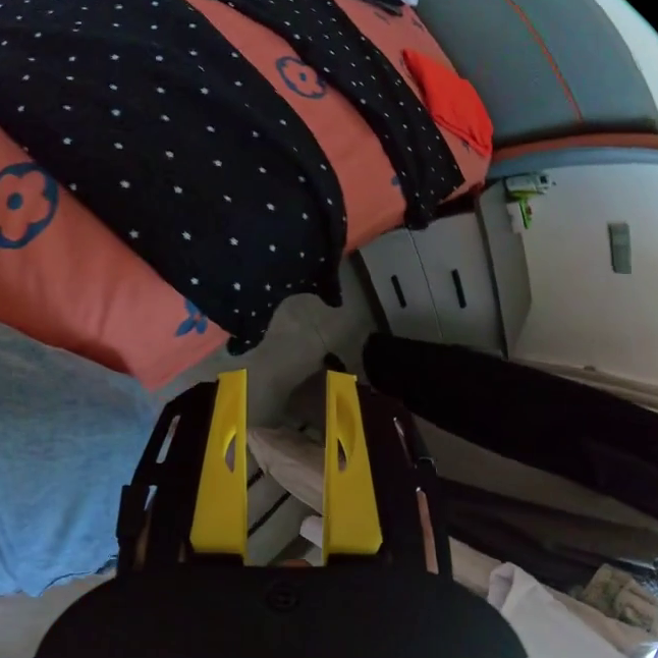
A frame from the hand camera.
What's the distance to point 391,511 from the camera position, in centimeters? The depth is 6.3 cm.
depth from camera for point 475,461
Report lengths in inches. Looks like 18.8 in.
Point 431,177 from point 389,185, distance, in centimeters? Estimated: 13.0 cm.
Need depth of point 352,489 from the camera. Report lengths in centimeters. It's roughly 6.8 cm from the lens.
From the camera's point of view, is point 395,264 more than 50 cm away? yes
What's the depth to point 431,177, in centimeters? Around 47.0 cm.
